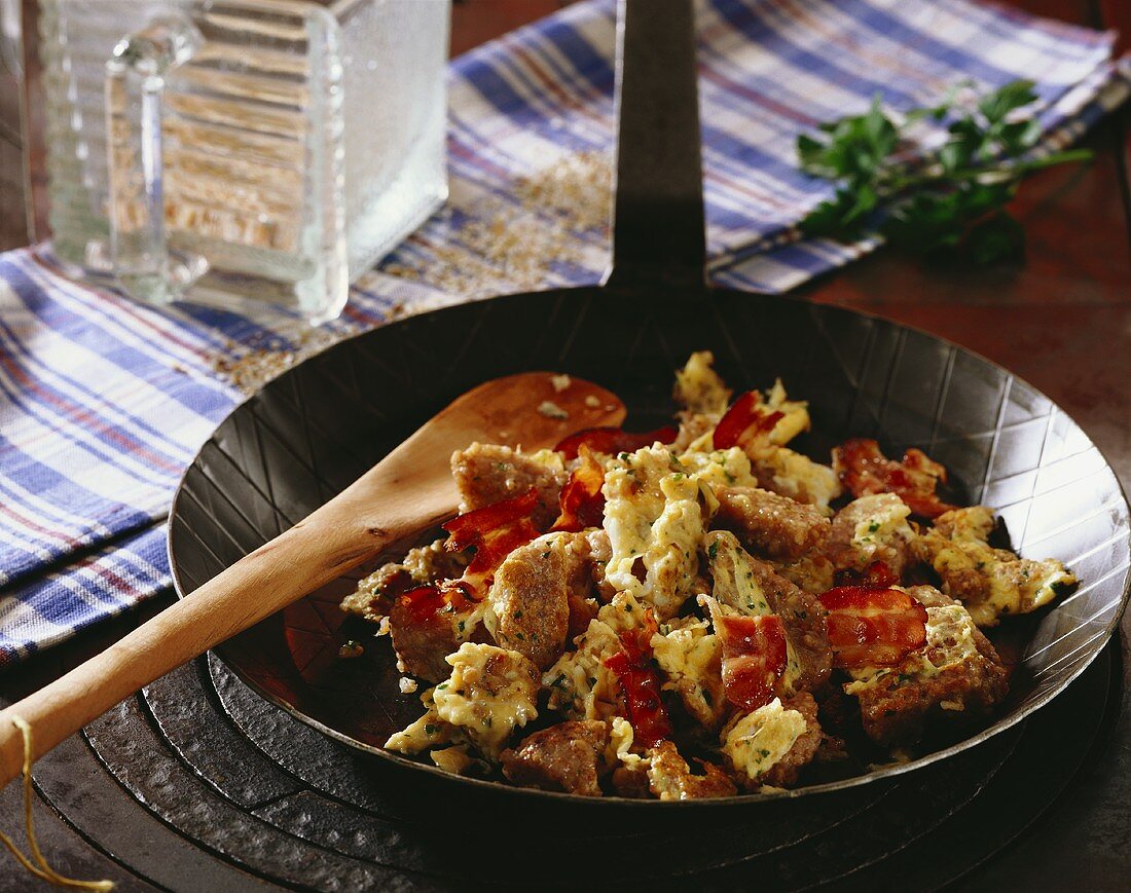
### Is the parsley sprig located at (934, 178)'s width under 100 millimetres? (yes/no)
Yes.

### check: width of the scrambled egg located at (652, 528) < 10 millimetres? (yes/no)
No.

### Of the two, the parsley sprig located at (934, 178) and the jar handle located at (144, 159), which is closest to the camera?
The jar handle.

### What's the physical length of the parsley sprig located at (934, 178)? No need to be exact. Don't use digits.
One hundred sixteen millimetres.

